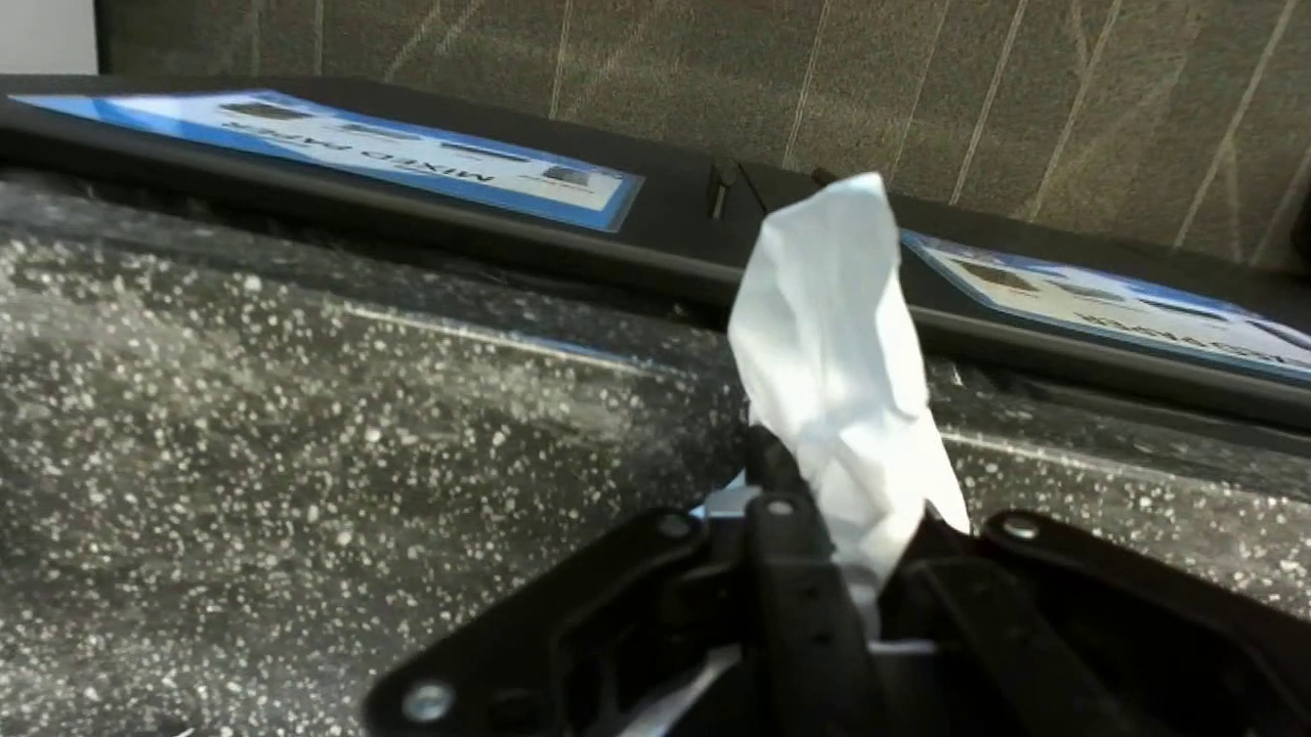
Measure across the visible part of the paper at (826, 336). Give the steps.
Physical size ~ 7.2 cm
Endpoints: (794, 205), (885, 580)
Size in the image = sqrt((885 - 794)**2 + (580 - 205)**2) = 386 px
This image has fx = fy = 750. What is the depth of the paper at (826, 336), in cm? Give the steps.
Depth = focal length * physical size / size in the image = 750 * 7.2 / 386 = 14.0 cm
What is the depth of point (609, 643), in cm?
10.1
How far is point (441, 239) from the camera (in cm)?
34.9
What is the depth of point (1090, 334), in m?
0.371
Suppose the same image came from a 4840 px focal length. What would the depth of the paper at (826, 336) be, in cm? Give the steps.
Depth = focal length * physical size / size in the image = 4840 * 7.2 / 386 = 90.3 cm
